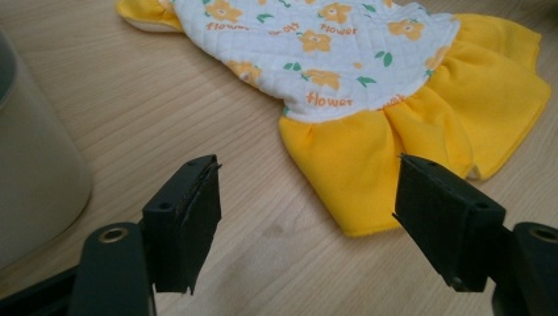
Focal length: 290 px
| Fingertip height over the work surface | 4.7 cm |
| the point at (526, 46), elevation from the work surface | 1.9 cm |
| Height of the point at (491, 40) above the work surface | 2.5 cm |
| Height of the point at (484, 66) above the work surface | 2.2 cm |
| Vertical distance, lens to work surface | 14.5 cm |
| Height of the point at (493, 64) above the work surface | 2.4 cm |
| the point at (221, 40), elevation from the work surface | 1.7 cm |
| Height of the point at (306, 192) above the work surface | 0.0 cm |
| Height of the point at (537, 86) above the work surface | 1.5 cm |
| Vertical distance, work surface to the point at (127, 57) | 0.0 cm |
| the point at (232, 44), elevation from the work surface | 1.7 cm |
